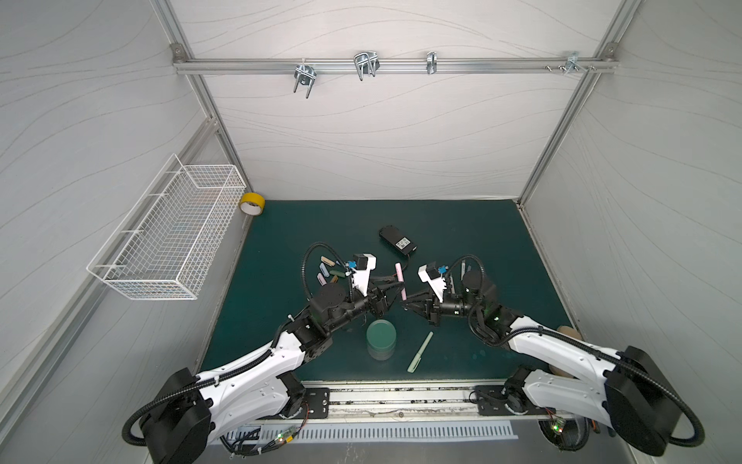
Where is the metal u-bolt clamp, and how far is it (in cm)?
(305, 73), 81.0 cm
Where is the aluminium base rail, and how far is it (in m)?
(348, 400), 0.764 m
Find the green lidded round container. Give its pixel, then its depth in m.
(381, 333), 0.769 m
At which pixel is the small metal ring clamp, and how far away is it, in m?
(431, 66), 0.796 m
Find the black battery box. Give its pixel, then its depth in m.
(395, 237), 1.098 m
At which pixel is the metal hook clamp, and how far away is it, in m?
(366, 63), 0.787 m
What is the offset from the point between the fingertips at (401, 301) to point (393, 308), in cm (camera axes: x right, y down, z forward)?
-2.5, -0.3, -7.1
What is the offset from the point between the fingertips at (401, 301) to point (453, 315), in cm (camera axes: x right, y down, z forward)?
12.2, 1.8, -5.8
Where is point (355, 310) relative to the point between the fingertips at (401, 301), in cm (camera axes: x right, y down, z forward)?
-11.1, -0.6, -10.0
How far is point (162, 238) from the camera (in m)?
0.696
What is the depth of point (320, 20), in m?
0.757
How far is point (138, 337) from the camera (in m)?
0.656
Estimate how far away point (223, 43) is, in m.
0.802
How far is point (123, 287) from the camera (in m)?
0.568
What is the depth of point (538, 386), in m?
0.614
